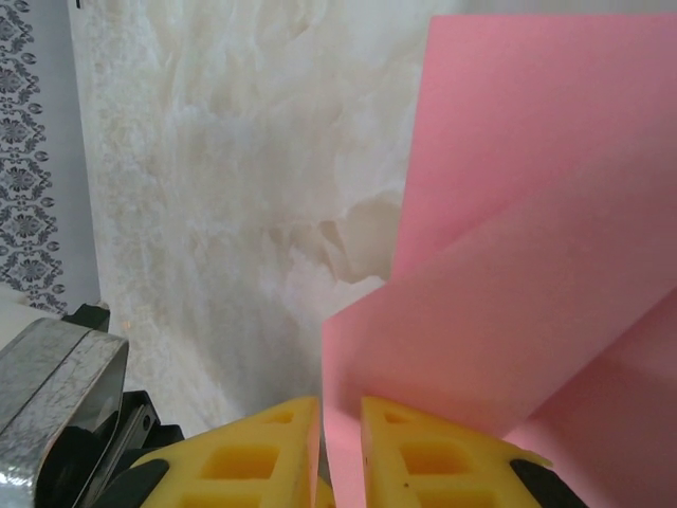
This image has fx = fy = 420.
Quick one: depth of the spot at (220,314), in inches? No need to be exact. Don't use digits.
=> nine inches
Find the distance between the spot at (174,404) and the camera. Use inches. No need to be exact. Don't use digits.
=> twelve inches
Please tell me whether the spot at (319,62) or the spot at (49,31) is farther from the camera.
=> the spot at (49,31)
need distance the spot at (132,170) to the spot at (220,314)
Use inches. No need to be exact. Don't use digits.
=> seven inches
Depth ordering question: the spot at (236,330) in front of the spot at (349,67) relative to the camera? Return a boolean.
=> false
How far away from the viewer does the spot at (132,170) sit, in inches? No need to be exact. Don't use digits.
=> thirteen inches
